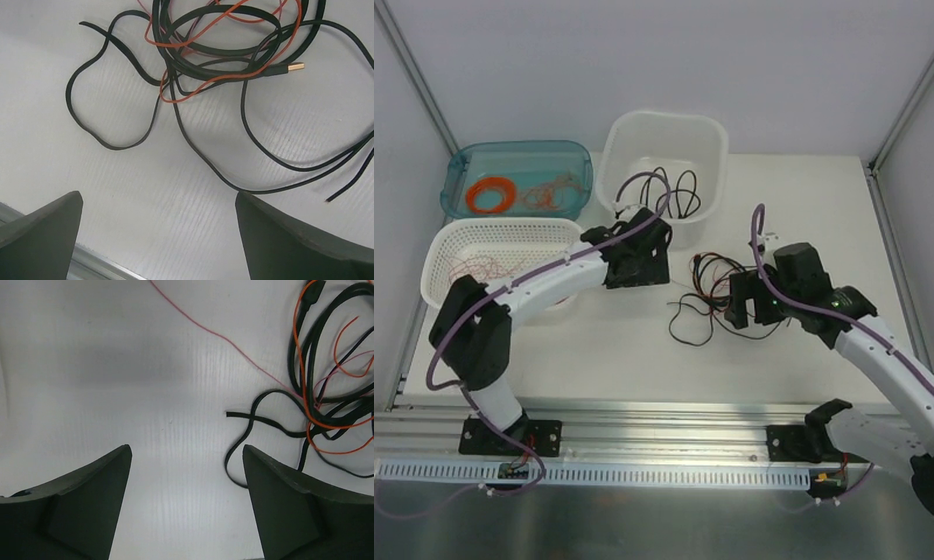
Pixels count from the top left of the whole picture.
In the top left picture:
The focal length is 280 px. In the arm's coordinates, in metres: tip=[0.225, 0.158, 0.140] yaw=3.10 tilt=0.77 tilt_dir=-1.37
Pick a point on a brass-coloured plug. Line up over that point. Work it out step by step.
Brass-coloured plug: pixel (295, 66)
Going straight down, the gripper lands at: (191, 163)
Error right in the image ≈ 0.088 m
Error up in the image ≈ 0.086 m
Image right, in the arm's axes = (cos(yaw), sin(yaw)) = (cos(3.10), sin(3.10)) = (-0.999, 0.042)
Image up, in the arm's axes = (-sin(yaw), cos(yaw)) = (-0.042, -0.999)
Move = error right × image right + error up × image up = 0.088 × (-0.999, 0.042) + 0.086 × (-0.042, -0.999) = (-0.092, -0.082) m
Target = tip + move = (0.225, 0.158) + (-0.092, -0.082) = (0.133, 0.076) m
Distance to move = √((-0.092)² + (-0.082)²) = 0.123 m
Lined up already (within 0.02 m)? 0.123 ≥ 0.02, so no
